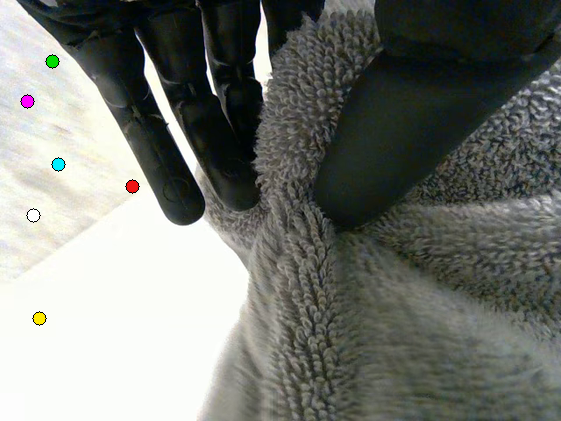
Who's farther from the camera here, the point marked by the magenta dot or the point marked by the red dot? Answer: the point marked by the red dot
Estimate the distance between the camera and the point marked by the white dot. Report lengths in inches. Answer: 19.3 inches
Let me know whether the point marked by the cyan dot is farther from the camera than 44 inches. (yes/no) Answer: no
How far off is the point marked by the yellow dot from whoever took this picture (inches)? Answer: 15.4 inches
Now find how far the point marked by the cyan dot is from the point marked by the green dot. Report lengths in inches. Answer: 5.9 inches
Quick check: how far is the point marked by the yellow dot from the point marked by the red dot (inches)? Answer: 10.0 inches
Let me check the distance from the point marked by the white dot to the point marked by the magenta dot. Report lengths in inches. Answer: 6.4 inches
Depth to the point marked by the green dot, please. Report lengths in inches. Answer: 19.6 inches
